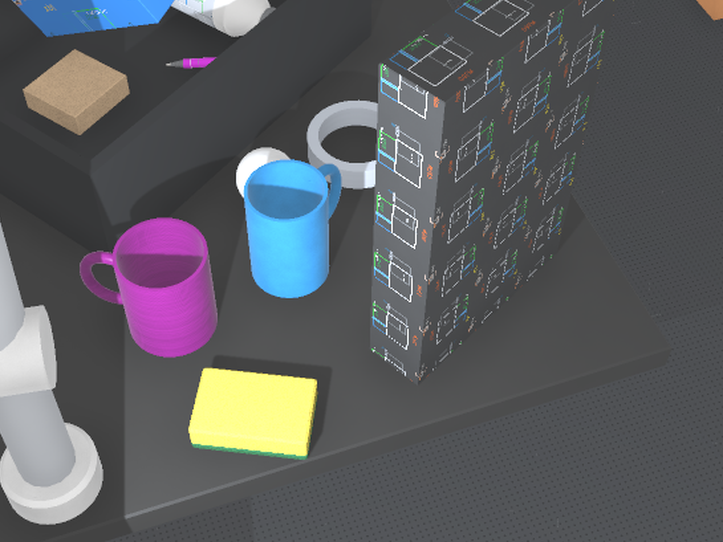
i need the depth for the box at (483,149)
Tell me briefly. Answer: Maybe 0.767 m.
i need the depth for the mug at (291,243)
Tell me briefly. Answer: Maybe 0.932 m.
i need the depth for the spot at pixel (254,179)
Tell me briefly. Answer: Maybe 0.946 m.
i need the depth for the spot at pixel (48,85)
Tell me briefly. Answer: Maybe 1.117 m.
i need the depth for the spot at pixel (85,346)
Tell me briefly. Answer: Maybe 0.957 m.
